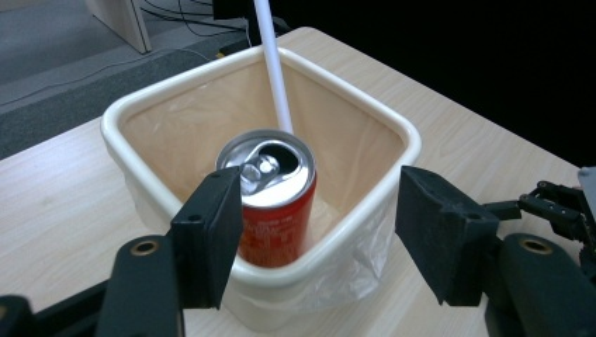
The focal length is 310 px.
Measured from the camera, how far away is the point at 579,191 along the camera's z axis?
0.274 meters

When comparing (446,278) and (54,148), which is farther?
(54,148)

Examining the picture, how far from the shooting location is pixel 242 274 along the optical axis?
5.15 inches

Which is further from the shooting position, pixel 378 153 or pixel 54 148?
pixel 54 148

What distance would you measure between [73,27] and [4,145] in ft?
2.867

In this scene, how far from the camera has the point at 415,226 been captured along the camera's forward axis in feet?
0.293

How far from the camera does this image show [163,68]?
149.8 centimetres

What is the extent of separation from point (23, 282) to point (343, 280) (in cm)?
26.9

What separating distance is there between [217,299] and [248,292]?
65 millimetres

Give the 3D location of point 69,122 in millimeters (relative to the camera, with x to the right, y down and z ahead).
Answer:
(-919, -185, 1216)

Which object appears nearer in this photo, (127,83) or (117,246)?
(117,246)

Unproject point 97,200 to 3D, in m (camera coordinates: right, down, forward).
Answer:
(-0.206, 0.032, 0.311)

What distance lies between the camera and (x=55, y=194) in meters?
0.310

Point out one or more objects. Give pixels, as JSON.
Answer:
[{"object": "clear plastic liner", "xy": [352, 264]}]

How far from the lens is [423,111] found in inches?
18.01

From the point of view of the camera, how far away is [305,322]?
0.854 feet

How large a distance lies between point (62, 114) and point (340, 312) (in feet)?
4.726

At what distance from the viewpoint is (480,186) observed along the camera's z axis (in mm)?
376
